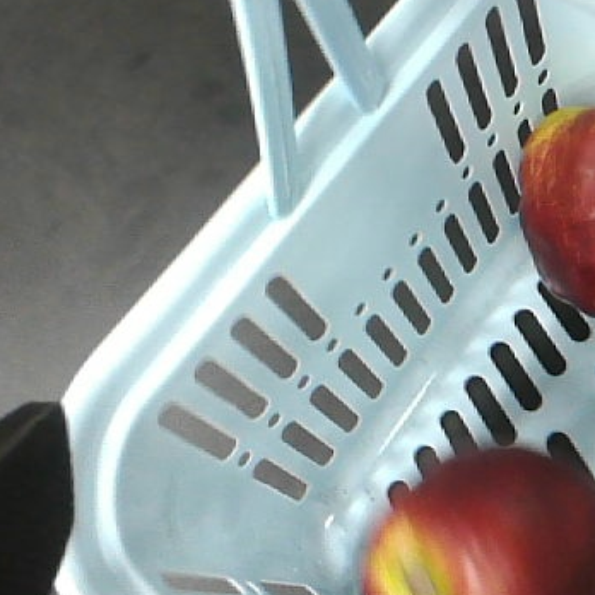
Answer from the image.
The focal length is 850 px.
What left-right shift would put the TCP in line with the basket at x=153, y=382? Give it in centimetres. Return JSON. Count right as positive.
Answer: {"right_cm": -6.6}
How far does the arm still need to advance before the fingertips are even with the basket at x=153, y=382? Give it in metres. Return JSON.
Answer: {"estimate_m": 0.119}
